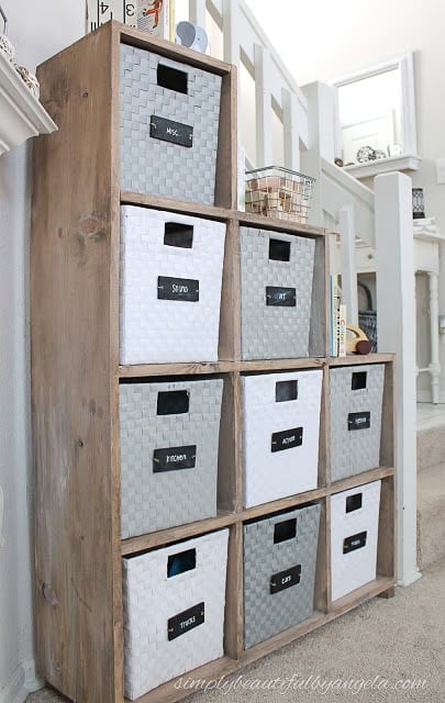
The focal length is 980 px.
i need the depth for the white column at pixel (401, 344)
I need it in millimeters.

Its depth is about 2736 millimeters.

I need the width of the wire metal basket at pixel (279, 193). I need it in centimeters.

Approximately 16.7 centimeters.

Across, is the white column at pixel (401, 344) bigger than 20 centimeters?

nope

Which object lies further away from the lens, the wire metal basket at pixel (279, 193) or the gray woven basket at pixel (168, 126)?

The farther one is the wire metal basket.

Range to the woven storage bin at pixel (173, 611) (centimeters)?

Around 209.8 centimeters.

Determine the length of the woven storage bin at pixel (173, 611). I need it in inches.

Roughly 14.9 inches.

